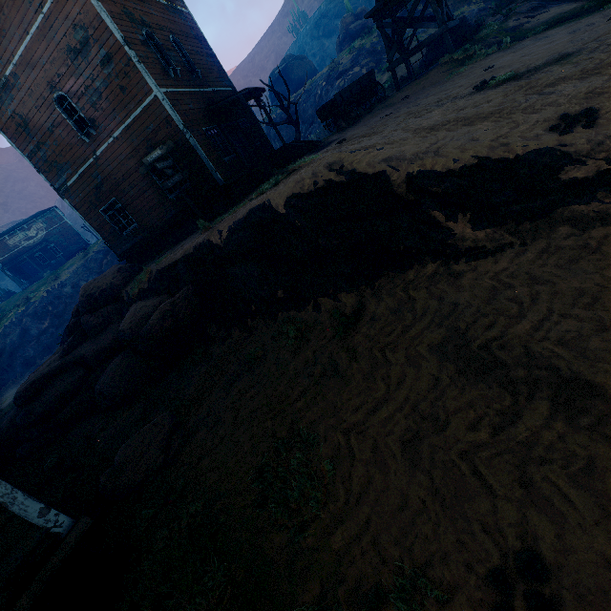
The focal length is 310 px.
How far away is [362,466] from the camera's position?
334 cm

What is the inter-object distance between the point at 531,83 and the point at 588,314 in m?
7.40

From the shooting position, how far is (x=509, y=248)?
472 cm

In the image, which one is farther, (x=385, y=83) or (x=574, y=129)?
(x=385, y=83)

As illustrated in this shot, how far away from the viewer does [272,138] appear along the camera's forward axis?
1364 inches

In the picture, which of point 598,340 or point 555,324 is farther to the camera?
point 555,324

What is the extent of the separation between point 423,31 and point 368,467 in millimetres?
31041

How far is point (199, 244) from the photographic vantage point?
31.6ft

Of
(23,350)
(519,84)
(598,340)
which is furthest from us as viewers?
(23,350)

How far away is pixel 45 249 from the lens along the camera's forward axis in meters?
43.7

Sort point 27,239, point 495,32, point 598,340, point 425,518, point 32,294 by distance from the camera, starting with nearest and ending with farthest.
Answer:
point 425,518 < point 598,340 < point 495,32 < point 32,294 < point 27,239

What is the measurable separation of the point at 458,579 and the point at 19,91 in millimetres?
20166

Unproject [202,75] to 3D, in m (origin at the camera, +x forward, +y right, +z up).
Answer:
(15.30, -5.14, 11.50)

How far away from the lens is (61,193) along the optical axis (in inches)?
603

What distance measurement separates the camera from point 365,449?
3490mm

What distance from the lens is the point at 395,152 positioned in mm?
6949

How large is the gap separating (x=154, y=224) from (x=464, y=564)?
55.2 ft

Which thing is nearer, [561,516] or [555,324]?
[561,516]

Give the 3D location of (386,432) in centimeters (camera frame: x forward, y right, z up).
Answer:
(353, 93, -147)

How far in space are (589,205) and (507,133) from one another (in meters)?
2.42

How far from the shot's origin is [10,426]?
10945 mm

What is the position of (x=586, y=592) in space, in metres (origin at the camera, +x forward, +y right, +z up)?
(1.90, 1.75, -1.78)

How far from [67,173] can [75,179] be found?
44cm
